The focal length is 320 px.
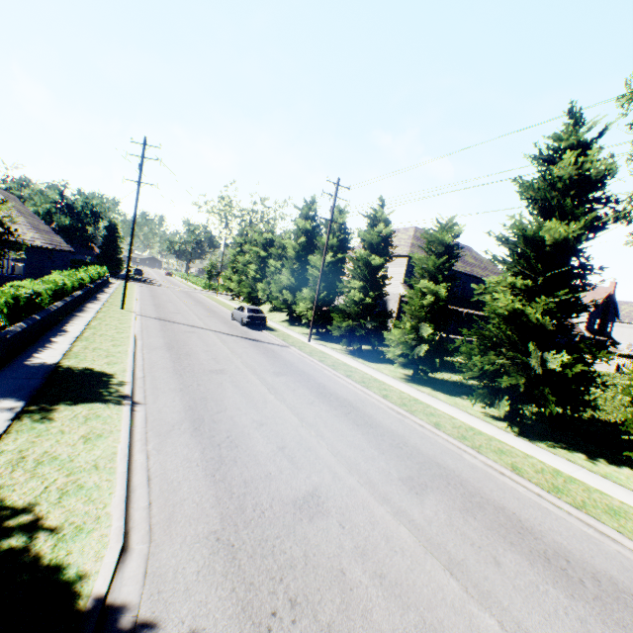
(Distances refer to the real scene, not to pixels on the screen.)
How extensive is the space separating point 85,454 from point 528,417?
53.3 feet

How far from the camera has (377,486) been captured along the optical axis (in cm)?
682

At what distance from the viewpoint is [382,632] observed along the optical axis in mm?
3795

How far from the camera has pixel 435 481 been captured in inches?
295

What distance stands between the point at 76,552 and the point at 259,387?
7850 millimetres

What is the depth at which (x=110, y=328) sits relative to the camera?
1620 centimetres

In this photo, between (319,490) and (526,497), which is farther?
(526,497)

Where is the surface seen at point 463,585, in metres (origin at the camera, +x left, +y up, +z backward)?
(-2.18, -3.98, -4.69)

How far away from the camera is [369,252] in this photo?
22.0m

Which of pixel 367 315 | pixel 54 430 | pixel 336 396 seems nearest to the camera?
pixel 54 430

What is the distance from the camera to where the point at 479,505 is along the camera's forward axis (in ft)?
22.3

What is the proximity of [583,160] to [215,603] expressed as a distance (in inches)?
608

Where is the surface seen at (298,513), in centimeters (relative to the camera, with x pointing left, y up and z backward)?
(32, -346, -555)

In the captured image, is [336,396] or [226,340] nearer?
[336,396]

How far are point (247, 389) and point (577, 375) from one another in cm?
1234

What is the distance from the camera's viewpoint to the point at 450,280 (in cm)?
1673

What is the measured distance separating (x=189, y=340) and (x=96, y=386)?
828 cm

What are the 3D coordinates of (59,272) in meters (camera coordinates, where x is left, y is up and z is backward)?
(17.88, 3.07, -22.05)

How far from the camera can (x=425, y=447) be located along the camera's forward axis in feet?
30.3

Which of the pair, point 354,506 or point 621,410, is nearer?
point 354,506

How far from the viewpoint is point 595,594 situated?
4.98 metres

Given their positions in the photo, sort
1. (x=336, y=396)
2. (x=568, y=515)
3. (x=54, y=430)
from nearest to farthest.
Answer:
(x=54, y=430) < (x=568, y=515) < (x=336, y=396)

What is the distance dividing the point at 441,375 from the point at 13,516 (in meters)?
19.4
